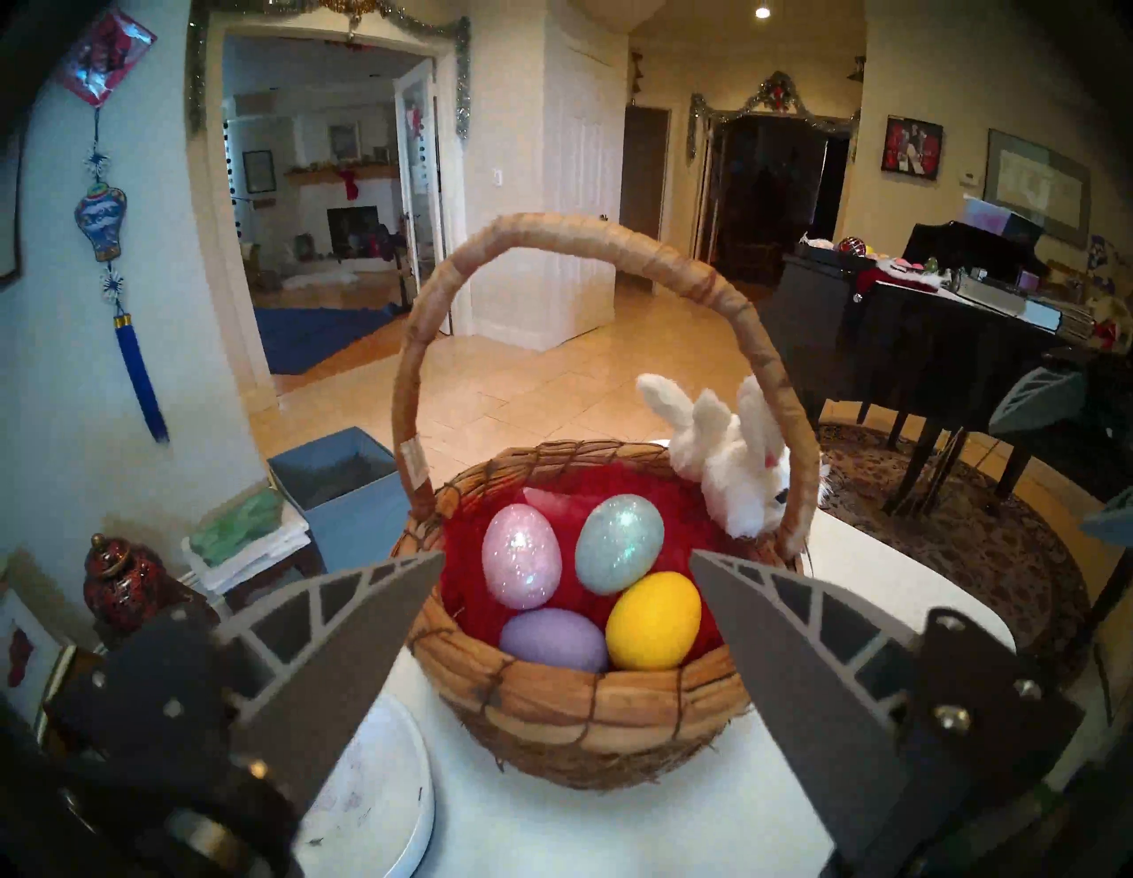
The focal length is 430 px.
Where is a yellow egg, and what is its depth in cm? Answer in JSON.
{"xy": [655, 620], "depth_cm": 18.9}
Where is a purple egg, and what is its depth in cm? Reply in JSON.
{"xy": [560, 638], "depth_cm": 19.3}
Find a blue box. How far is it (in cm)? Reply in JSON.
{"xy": [340, 477], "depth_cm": 149.9}
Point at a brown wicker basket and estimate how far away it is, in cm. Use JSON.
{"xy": [576, 729], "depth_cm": 16.0}
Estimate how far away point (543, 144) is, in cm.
254.8
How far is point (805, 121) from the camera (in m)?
3.484
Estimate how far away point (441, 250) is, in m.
3.267
